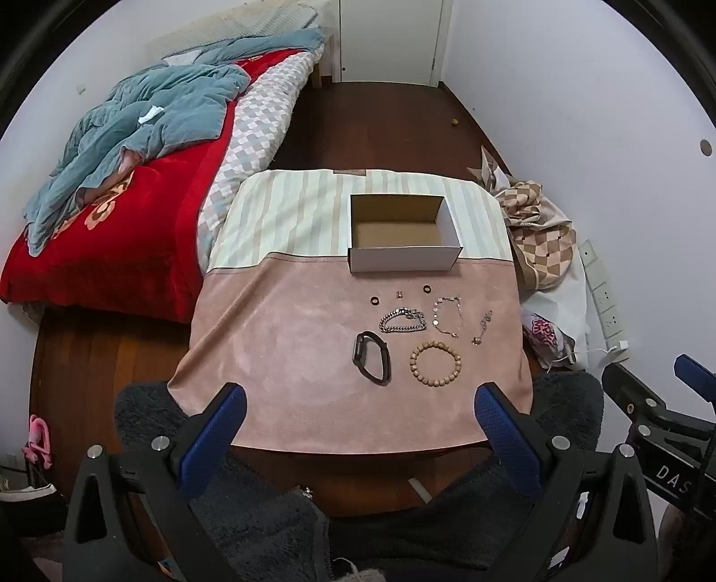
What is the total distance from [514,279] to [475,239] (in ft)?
0.364

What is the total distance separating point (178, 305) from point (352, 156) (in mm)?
1128

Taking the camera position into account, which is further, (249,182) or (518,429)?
(249,182)

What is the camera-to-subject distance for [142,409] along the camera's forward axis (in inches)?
10.88

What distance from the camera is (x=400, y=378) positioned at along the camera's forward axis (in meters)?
0.390

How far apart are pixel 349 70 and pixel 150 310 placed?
2338 mm

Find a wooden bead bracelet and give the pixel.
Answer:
[435,364]

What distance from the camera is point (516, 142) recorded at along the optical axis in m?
1.056

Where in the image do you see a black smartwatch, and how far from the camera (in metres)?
(372, 363), 0.399 metres

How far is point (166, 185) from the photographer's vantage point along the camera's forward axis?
0.491 metres

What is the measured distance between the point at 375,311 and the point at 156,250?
18.97 inches

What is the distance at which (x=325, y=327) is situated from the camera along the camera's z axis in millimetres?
421

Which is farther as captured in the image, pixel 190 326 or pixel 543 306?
pixel 190 326

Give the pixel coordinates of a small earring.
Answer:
[399,294]

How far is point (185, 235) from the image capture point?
0.457 m

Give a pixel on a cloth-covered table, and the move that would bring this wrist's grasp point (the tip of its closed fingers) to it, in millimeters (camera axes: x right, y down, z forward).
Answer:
[291, 358], offset (-103, 49, 268)

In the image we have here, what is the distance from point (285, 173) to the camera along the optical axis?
57.4 cm

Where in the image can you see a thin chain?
(446, 314)

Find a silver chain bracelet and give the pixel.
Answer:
(403, 321)

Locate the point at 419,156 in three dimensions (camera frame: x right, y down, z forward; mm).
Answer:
(322, -800, 1318)

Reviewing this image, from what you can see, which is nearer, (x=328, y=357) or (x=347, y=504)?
(x=328, y=357)

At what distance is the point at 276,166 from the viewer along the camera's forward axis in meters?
1.252

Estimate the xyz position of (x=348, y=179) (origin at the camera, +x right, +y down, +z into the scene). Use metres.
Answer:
(-0.026, -0.272, 0.559)
